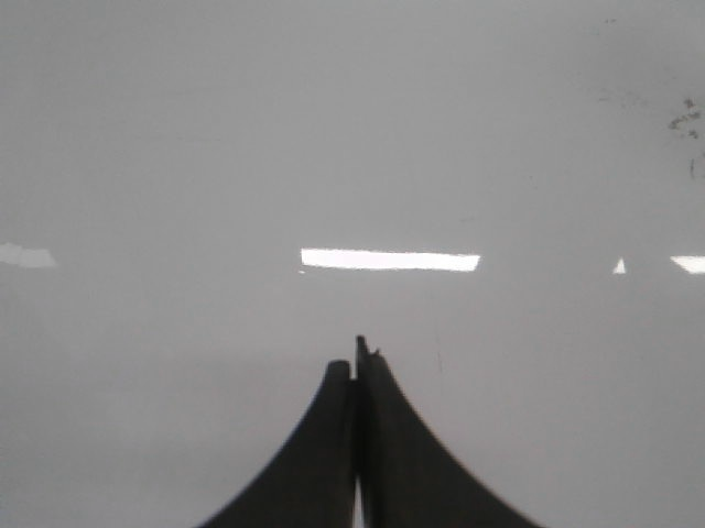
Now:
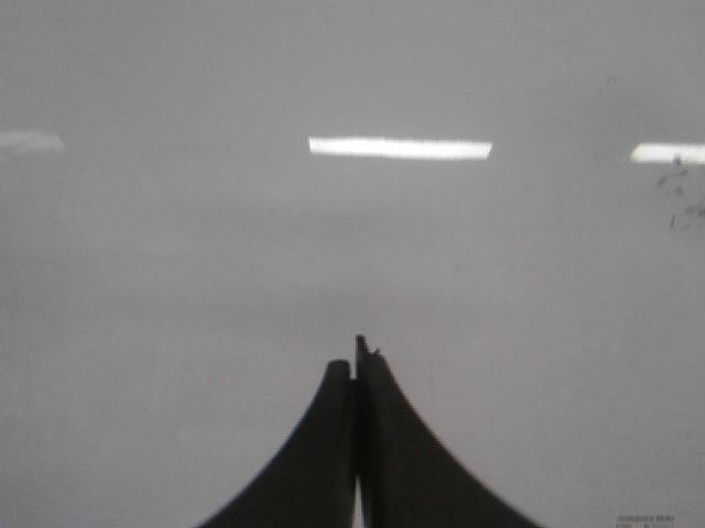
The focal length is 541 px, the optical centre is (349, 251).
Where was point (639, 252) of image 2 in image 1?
[663, 196]
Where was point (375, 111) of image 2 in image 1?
[370, 52]
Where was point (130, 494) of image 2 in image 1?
[72, 501]
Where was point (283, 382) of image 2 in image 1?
[267, 349]
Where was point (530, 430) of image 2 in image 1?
[562, 408]
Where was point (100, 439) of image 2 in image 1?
[42, 426]
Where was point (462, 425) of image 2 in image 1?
[480, 402]
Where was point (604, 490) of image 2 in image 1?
[658, 487]
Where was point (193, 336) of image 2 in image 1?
[164, 294]
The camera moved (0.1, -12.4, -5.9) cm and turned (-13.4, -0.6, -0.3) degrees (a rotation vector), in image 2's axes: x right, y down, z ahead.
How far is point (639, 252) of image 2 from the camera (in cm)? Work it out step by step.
Match in image 1: (663, 196)
Lens distortion: small
Without the rotation = (663, 196) rotated by (13.4, 0.6, 0.3) degrees = (688, 64)
Disparity in y = 64 - 252 = -188 px
Pixels from centre = 64 - 251 = -187 px
Depth = (focal length * move down - pixels from centre * move ahead) / disparity = (541 * (-12.4) - (-187) * (-5.9)) / (-188) = (-6708.4 - 1103.3) / (-188) = -7811.7 / (-188) = 41.6 cm
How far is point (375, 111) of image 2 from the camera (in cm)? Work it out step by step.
Match in image 1: (370, 52)
Lens distortion: small
Without the rotation = (370, 52) rotated by (13.4, 0.6, 0.3) degrees = (380, -108)
Disparity in y = -108 - 111 = -219 px
Pixels from centre = -108 - 251 = -359 px
Depth = (focal length * move down - pixels from centre * move ahead) / disparity = (541 * (-12.4) - (-359) * (-5.9)) / (-219) = (-6708.4 - 2118.1) / (-219) = -8826.5 / (-219) = 40.3 cm
